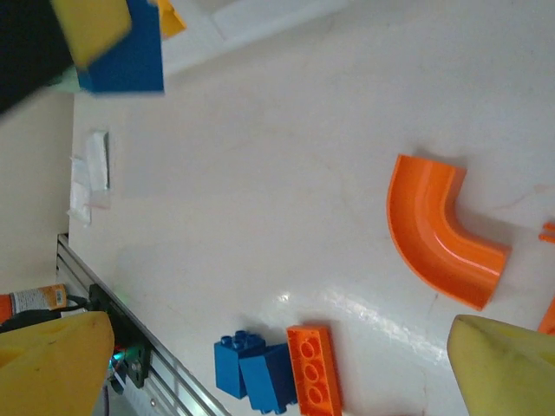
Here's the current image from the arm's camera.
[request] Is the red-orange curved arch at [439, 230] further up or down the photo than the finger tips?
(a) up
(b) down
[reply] (a) up
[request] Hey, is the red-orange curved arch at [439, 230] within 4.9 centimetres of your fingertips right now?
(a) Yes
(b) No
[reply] (b) No
